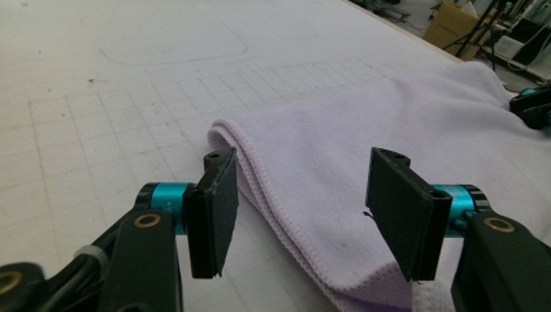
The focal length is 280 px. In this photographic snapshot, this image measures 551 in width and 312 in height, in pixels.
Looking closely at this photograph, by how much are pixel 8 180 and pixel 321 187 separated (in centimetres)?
16.4

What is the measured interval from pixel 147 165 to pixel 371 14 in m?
0.54

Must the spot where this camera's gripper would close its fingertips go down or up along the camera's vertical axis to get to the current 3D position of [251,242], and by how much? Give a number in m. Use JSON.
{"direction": "down", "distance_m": 0.037}

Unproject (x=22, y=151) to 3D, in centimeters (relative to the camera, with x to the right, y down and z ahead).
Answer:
(-14.0, -0.3, 15.5)

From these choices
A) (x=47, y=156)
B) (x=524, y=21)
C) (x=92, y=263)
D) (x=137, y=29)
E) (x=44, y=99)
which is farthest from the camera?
(x=524, y=21)

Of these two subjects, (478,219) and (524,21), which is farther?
(524,21)

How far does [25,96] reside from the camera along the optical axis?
186 millimetres

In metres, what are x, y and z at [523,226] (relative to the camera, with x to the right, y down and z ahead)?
(0.057, 0.016, 0.064)

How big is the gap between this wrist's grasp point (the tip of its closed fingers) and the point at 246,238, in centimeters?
5.5

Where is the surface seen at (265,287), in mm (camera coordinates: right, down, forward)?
(-5, 61, 131)

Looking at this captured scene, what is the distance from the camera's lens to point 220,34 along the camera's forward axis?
326mm

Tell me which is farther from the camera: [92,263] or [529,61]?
[529,61]

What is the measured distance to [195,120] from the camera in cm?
20.7

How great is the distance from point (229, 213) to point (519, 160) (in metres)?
0.27

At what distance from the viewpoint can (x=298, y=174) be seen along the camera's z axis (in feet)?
0.55

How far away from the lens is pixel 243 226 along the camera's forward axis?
0.15 metres

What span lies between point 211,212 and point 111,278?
0.03 metres

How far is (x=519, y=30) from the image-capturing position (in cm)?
272.4

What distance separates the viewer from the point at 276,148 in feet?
0.57

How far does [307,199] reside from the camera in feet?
0.52

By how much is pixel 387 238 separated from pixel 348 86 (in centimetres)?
24.0

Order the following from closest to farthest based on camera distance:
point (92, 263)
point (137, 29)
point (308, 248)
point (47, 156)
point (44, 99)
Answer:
point (92, 263), point (308, 248), point (47, 156), point (44, 99), point (137, 29)

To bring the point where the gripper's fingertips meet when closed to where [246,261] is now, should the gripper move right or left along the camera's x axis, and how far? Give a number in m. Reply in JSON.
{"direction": "left", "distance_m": 0.024}

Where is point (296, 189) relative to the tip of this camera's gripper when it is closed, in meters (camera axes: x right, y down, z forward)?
(0.002, 0.011, 0.047)

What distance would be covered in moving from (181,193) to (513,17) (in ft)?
12.70

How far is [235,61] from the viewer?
28.6 cm

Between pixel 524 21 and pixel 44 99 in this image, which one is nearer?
pixel 44 99
